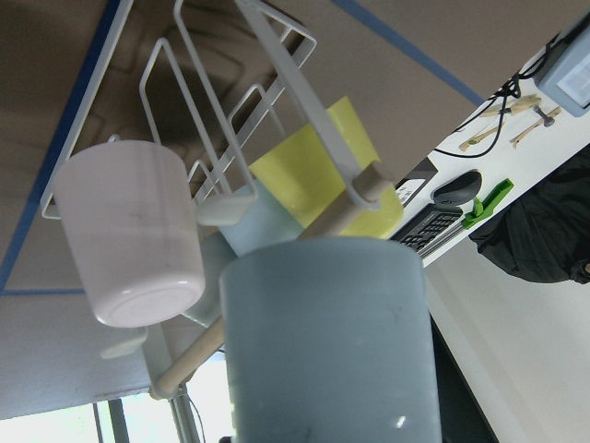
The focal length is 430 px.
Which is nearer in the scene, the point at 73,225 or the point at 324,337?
the point at 324,337

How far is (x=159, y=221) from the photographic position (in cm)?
21.7

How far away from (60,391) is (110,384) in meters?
0.08

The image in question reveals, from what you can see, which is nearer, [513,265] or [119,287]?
[119,287]

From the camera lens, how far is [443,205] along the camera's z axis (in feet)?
2.95

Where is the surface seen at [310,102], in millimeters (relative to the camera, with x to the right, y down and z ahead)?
(7, -61, 223)

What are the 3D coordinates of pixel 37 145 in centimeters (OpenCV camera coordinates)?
(-18.7, -5.4, 30.7)

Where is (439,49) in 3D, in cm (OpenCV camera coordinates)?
(13.2, -15.7, 39.2)

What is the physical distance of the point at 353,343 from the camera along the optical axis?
0.11 metres

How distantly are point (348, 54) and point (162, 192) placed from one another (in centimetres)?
21.1

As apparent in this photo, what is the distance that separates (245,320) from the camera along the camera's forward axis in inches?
4.59

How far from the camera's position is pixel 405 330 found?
0.12 metres

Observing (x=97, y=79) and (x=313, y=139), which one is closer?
(x=313, y=139)

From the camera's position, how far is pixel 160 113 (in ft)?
1.06

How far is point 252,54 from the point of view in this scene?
1.025 ft

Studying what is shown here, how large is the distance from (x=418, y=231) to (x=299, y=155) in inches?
31.01

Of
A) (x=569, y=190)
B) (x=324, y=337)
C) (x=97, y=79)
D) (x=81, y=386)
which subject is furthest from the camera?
(x=569, y=190)

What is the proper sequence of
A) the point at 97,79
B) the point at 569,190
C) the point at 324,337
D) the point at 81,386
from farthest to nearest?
1. the point at 569,190
2. the point at 81,386
3. the point at 97,79
4. the point at 324,337

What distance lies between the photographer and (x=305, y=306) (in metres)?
0.11

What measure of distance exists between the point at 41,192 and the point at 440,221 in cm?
82.7

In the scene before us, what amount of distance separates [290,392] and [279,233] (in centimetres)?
19.1

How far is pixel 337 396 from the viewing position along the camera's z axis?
0.10 m

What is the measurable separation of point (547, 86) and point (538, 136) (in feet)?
0.72
